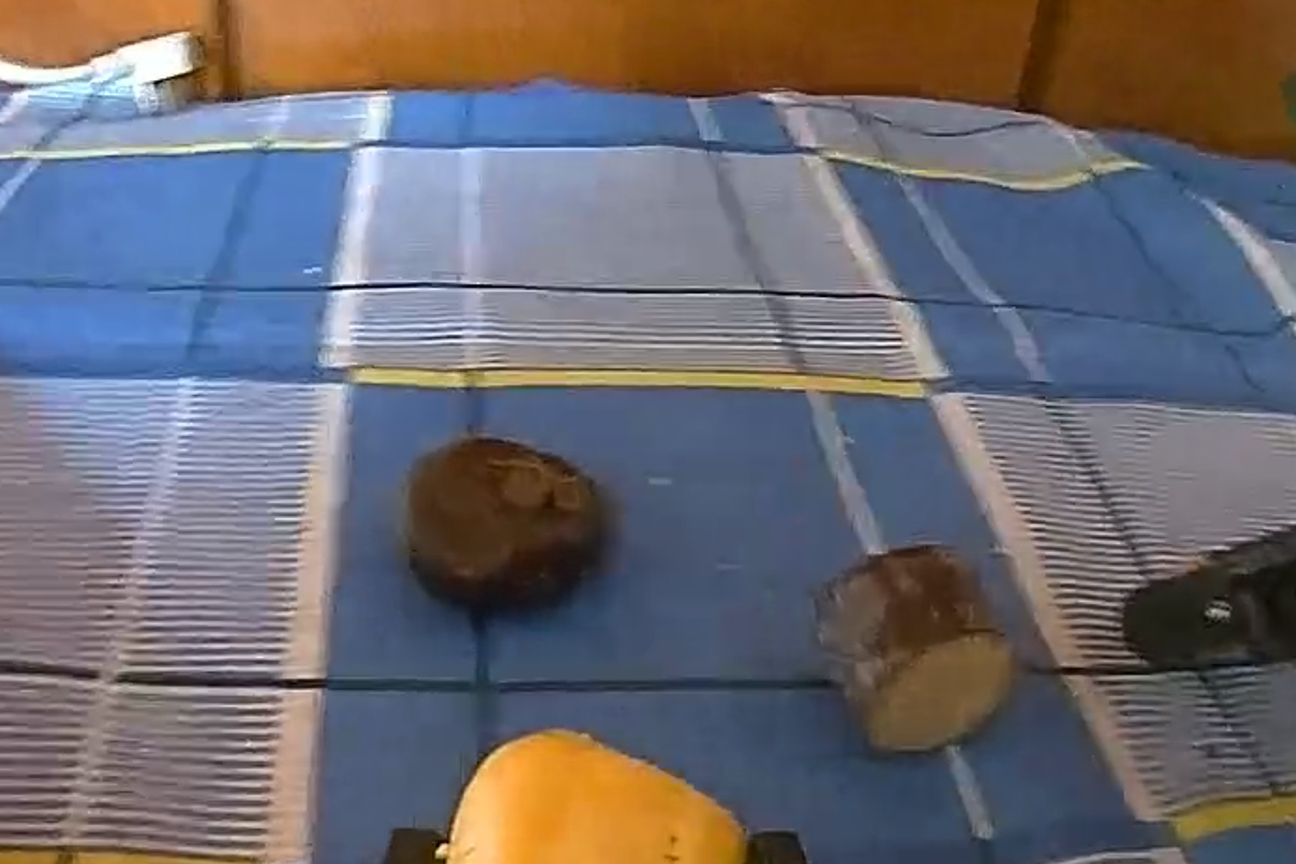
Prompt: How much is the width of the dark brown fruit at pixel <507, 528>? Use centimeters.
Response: Approximately 4.3 cm

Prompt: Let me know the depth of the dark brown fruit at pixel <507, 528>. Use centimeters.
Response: Approximately 23.8 cm

